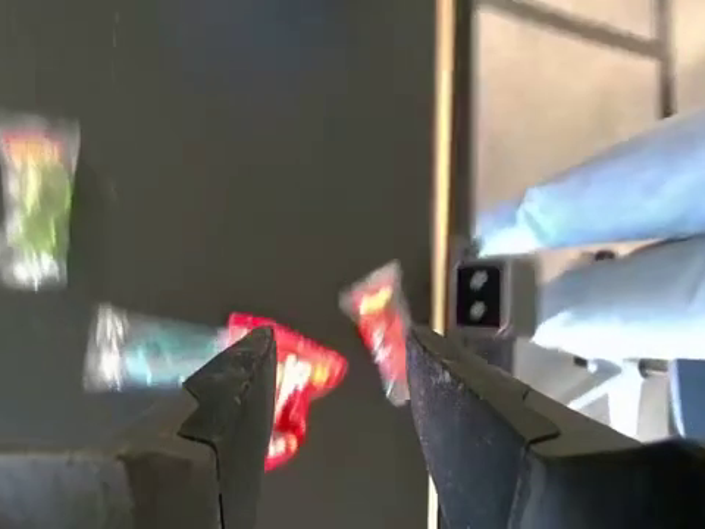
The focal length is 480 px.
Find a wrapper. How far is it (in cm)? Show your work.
Position in the image: (24, 257)
Edges: (22, 288), (38, 116)
Apparent size = sqrt((38 - 22)**2 + (288 - 116)**2) = 173 px
Physical size ~ 8.6 cm
Depth = focal length * physical size / apparent size = 480 * 8.6 / 173 = 23.9 cm
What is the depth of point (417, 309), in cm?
30.2
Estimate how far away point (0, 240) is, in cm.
22.6
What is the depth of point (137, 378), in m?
0.240
